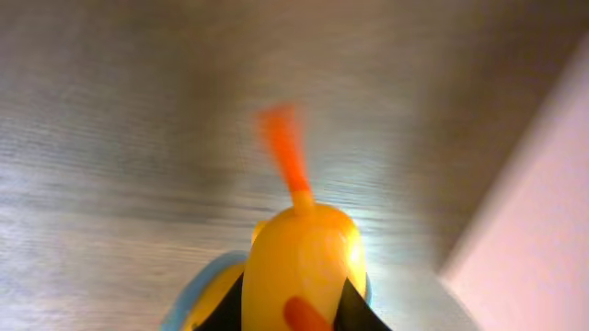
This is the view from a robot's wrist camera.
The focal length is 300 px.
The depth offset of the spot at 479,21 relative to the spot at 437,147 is -2.6 centimeters.
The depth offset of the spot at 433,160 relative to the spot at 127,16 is 5.7 centimeters.
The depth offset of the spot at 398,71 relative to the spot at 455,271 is -7.3 centimeters.
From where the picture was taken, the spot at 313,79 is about 13.1 centimeters away.
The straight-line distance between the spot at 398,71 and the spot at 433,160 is 5.6 centimeters.
